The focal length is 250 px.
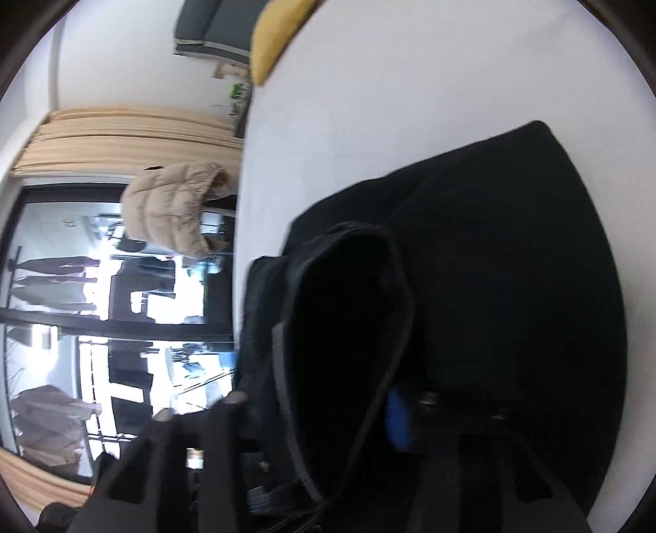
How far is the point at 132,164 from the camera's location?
108.5 centimetres

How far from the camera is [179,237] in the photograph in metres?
1.14

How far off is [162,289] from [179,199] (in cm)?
157.9

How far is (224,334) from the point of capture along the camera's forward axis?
128.2 centimetres

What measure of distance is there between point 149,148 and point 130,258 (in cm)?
136.5

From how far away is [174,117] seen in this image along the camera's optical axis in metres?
1.34

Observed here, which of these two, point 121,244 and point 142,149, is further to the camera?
point 121,244

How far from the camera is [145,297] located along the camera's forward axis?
7.245ft

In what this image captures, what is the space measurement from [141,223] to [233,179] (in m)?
0.60

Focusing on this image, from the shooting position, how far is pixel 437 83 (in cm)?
10.4

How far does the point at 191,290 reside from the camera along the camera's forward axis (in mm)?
2425

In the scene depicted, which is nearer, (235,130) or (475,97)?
(475,97)

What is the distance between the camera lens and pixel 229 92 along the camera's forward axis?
1400 mm

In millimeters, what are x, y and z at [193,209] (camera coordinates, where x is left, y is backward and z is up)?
(691, -1123, 388)

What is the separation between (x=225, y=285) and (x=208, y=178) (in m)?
0.68

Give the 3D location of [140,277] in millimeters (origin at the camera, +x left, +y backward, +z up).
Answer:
(1900, -2036, 77)

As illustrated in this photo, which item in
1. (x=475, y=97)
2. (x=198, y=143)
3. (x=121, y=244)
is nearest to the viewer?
(x=475, y=97)
